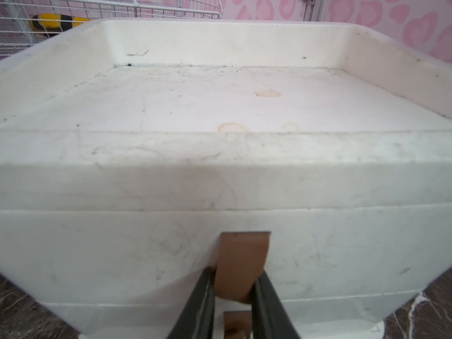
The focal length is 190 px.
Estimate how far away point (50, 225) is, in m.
0.068
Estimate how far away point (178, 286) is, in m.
0.095
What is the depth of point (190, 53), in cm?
17.8
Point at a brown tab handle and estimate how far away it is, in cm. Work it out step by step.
Location: (243, 255)
Edges: (217, 261), (263, 268)
Apparent size = √((263 - 217)² + (268 - 261)²) = 47 px
Actual size ≈ 1.9 cm
Distance = focal length × actual size / apparent size = 190 × 1.9 / 47 = 7.7 cm
